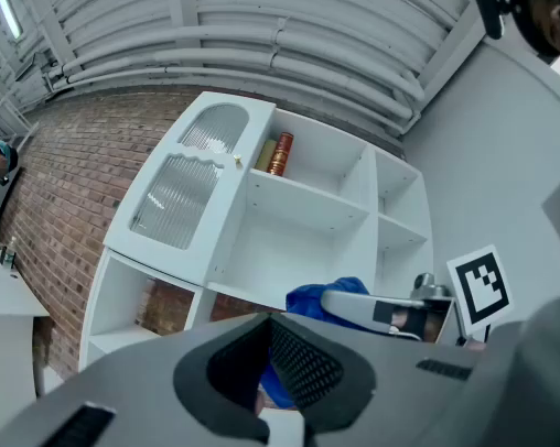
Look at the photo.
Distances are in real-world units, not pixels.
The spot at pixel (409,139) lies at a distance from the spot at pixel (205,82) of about 174.9 cm.
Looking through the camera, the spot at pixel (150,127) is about 82.7 cm away.
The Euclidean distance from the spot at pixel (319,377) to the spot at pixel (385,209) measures 93.8 cm.
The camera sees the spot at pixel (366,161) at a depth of 59.2 cm.
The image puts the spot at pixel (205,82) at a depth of 106.4 cm.
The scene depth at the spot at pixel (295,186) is 46.4 cm.
